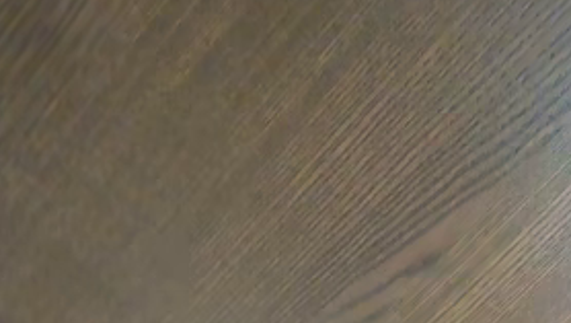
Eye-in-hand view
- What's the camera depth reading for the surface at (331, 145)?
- roughly 28.3 cm
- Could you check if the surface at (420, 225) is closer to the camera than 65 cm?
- yes
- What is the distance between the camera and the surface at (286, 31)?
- roughly 27.4 cm
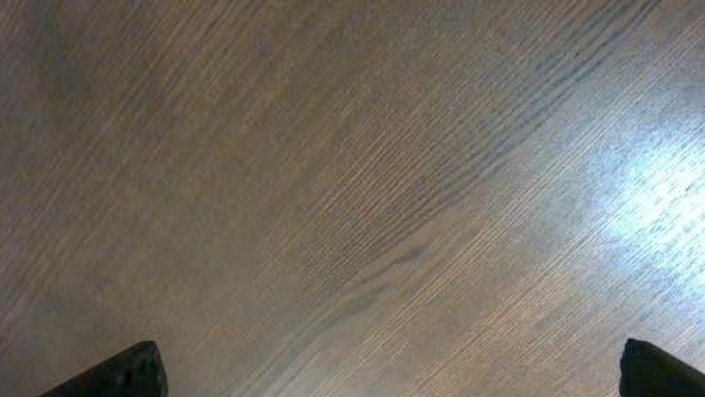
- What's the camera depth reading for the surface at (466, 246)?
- roughly 29.1 cm
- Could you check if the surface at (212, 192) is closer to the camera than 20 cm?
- no
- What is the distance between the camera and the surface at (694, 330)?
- roughly 29.6 cm
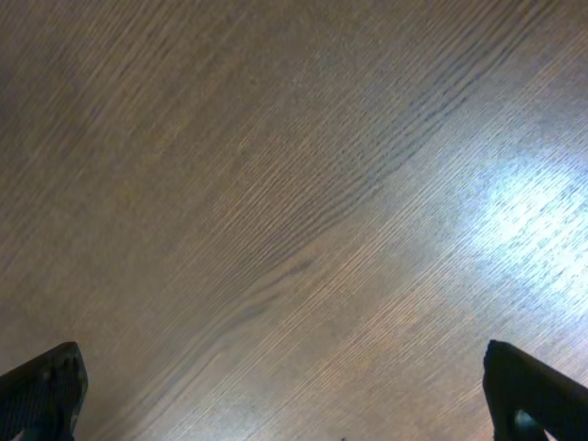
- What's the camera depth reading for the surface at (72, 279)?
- roughly 29.3 cm
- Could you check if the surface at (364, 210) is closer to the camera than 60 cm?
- yes
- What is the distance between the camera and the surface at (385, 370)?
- roughly 32.6 cm
